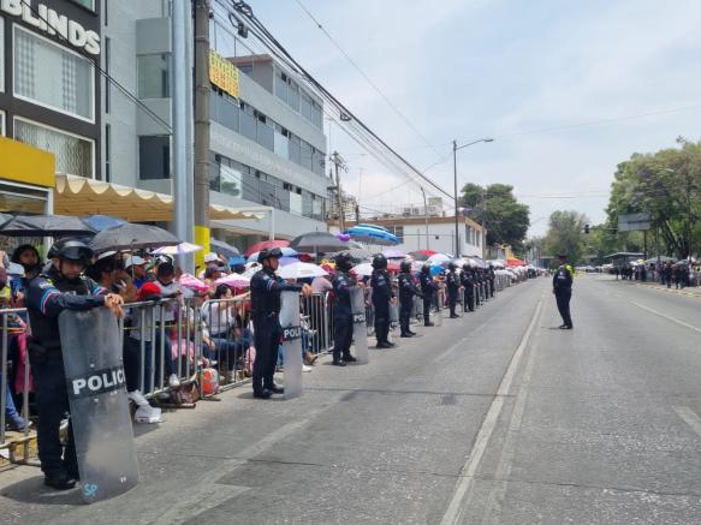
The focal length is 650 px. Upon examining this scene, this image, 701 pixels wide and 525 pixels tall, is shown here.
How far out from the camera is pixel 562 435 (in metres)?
5.90

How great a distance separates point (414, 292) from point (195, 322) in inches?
301

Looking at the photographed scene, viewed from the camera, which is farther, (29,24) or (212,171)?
(212,171)

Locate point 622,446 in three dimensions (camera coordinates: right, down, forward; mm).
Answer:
(2343, 1587, 5512)

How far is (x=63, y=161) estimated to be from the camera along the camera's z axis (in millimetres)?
19651

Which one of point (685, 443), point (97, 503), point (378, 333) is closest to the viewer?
point (97, 503)

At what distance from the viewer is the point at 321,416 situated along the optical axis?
7011 millimetres

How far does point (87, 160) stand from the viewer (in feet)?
68.4

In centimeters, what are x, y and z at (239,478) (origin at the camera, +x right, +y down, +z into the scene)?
(-84, 165, 497)

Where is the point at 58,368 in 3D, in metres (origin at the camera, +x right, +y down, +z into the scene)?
(-2.16, 0.78, 4.87)

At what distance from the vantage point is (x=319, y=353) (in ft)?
39.1

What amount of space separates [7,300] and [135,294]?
1231mm

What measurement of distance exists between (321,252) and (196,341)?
1055 cm

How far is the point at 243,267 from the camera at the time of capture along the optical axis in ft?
44.9

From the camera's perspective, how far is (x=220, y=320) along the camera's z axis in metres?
8.90

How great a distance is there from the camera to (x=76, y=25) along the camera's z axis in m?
19.9

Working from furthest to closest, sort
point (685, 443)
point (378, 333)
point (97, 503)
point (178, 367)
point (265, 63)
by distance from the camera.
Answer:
1. point (265, 63)
2. point (378, 333)
3. point (178, 367)
4. point (685, 443)
5. point (97, 503)

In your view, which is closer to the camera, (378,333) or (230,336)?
(230,336)

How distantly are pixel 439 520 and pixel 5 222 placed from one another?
7830 mm

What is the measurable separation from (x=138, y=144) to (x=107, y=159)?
2053mm

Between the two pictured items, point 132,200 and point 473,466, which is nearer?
point 473,466

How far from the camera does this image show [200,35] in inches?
463

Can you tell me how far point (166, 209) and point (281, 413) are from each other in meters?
12.9
